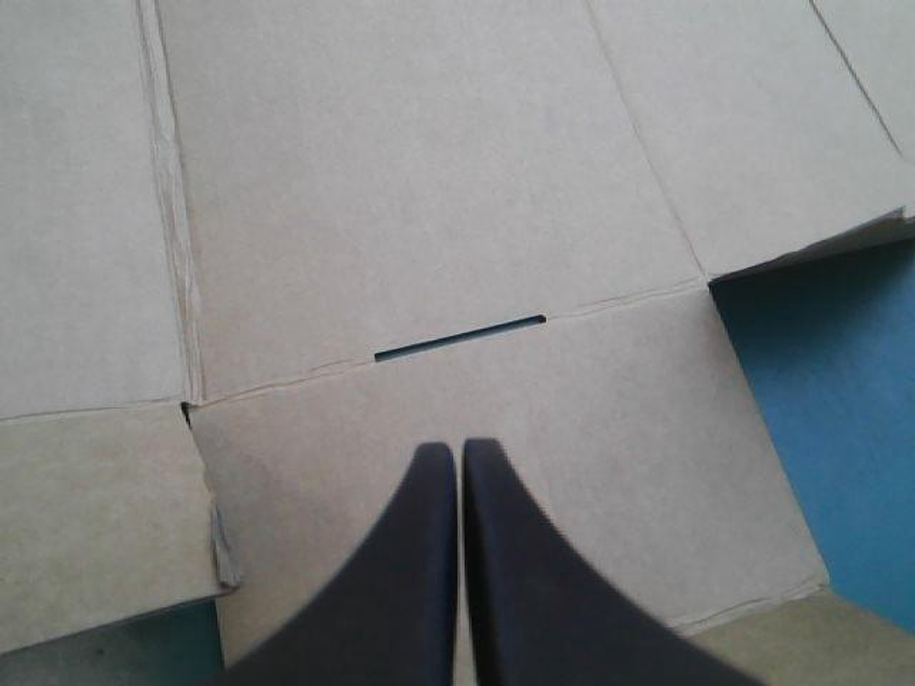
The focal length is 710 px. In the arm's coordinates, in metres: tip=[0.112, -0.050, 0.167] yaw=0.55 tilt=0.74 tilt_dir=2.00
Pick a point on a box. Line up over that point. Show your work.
Box: pixel (431, 216)
Where the gripper would land: (425, 531)
Offset right in the image ~ 0.003 m
Offset up in the image ~ 0.105 m
Image right, in the arm's axes = (cos(yaw), sin(yaw)) = (cos(0.55), sin(0.55)) = (0.853, 0.523)
Image up, in the arm's axes = (-sin(yaw), cos(yaw)) = (-0.523, 0.853)
Move = offset right * image right + offset up * image up = 0.003 * (0.853, 0.523) + 0.105 * (-0.523, 0.853) = (-0.052, 0.091) m
Goal = tip + move = (0.112, -0.050) + (-0.052, 0.091) = (0.060, 0.041) m
Distance to move = sqrt((-0.052)**2 + 0.091**2) = 0.105 m
Lined up to begin with (within 0.02 m)? 0.105 >= 0.02, so no
